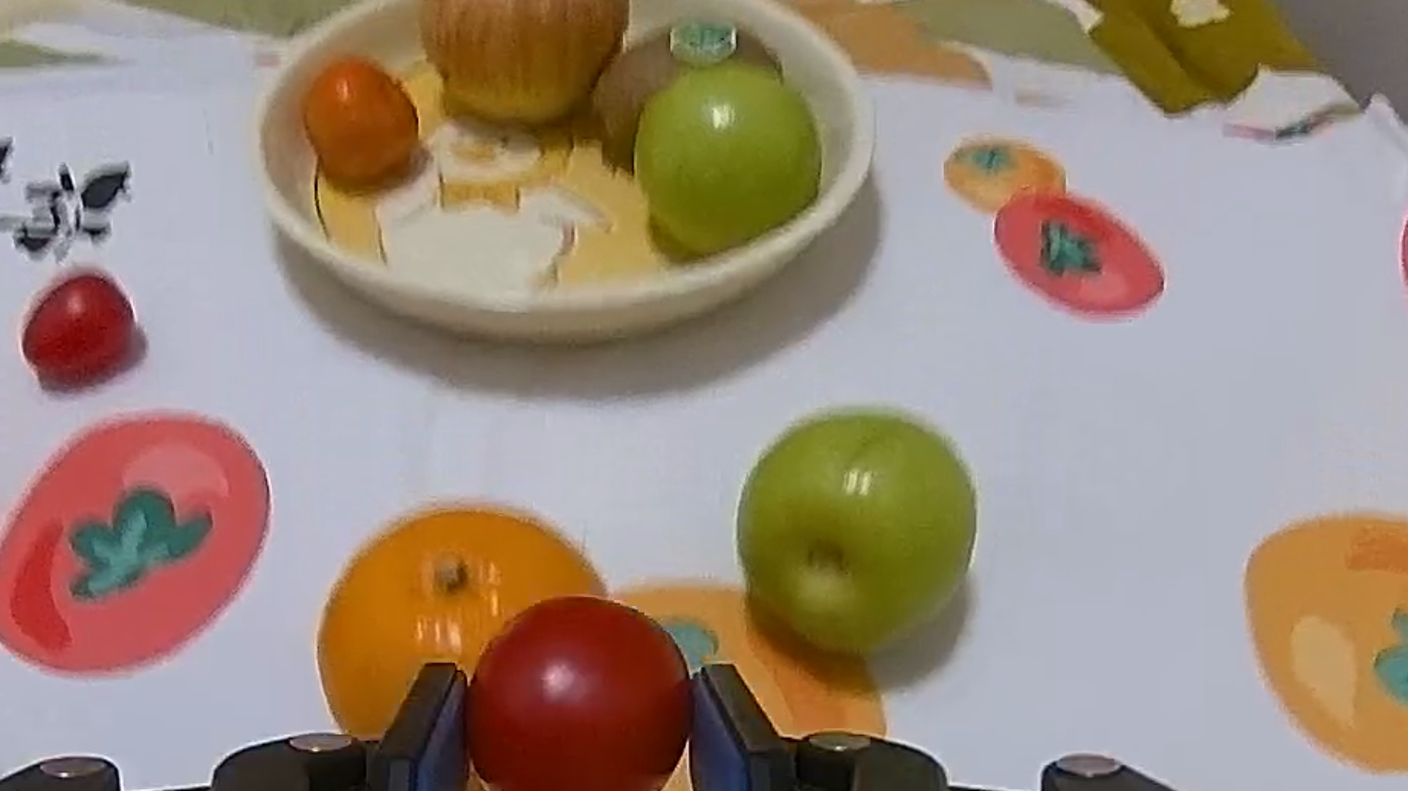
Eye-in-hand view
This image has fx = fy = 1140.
1. Moving the green apple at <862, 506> toward the bowl at <515, 237>: is that a move to the left or to the right in this view?
Left
2. For the green apple to end up at the red cherry tomato at <582, 692>, does it shift right or left?
Left
3. Does moving the bowl at <515, 237> to where the red cherry tomato at <582, 692> is mean moving it farther from the camera or closer to the camera?
Closer
4. On the screen, to get to the green apple, which vertical direction does the bowl at <515, 237> need to take?
Down
5. When the green apple is moved over to the bowl at <515, 237>, does it end up farther from the camera or closer to it?
Farther
6. At a 100mm opening, is the green apple too wide for the gripper fingers? Yes or no?
No
7. In image coordinates, must the red cherry tomato at <582, 692> move up or down to reach the green apple?
Up
